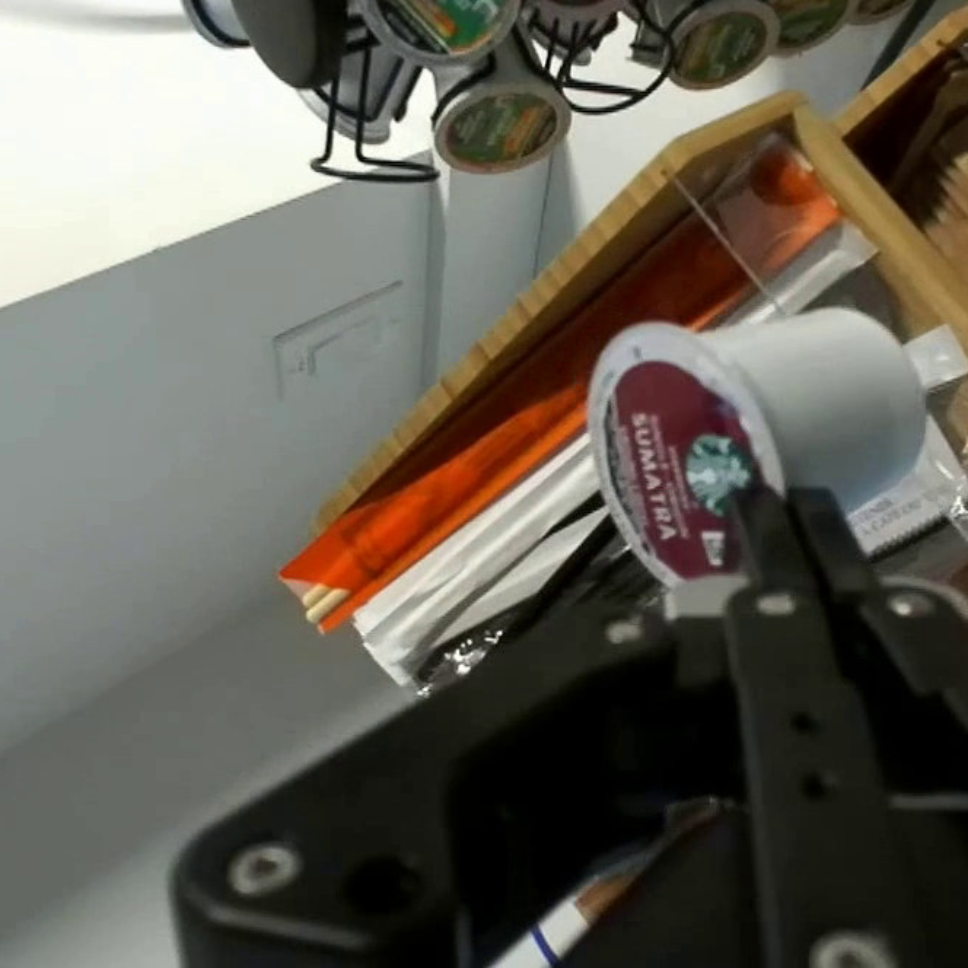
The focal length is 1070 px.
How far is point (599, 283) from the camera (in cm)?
32.4
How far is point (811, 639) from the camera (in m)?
0.119
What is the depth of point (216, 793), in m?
0.936
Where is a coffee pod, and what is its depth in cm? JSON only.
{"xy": [780, 404], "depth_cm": 17.2}
